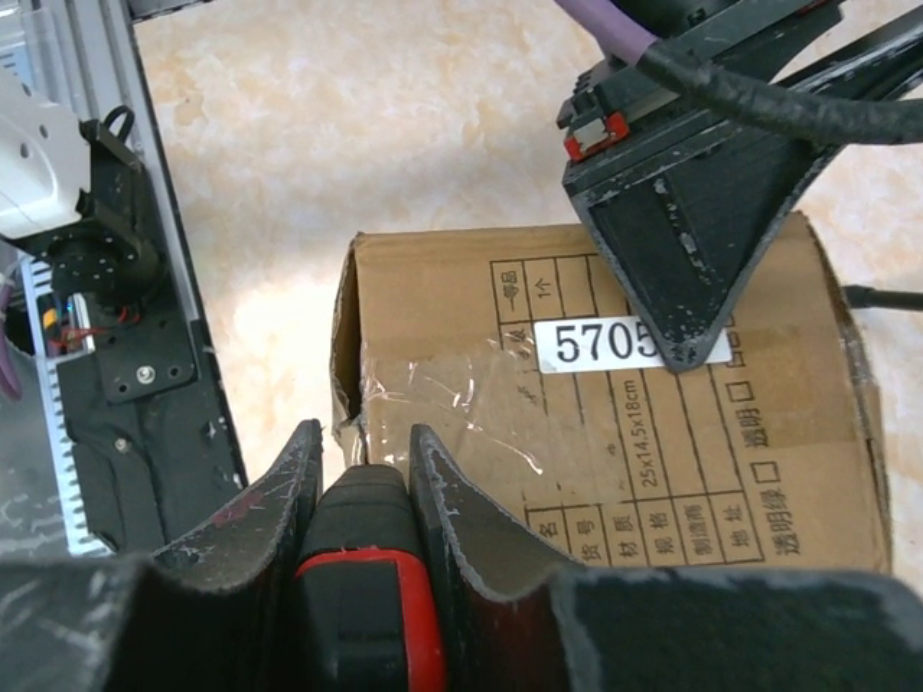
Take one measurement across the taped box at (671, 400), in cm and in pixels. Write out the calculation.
Real size ≈ 19.3 cm
Opposite edges: (334, 415), (876, 391)
Apparent size = √((876 - 334)² + (415 - 391)²) = 543 px
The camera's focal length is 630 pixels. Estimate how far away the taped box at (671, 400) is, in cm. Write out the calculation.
Distance = focal length × real size / apparent size = 630 × 19.3 / 543 = 22.4 cm
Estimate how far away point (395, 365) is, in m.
0.22
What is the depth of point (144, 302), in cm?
47.5
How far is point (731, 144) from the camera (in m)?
0.17
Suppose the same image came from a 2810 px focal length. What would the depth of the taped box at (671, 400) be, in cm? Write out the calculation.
Distance = focal length × real size / apparent size = 2810 × 19.3 / 543 = 99.9 cm
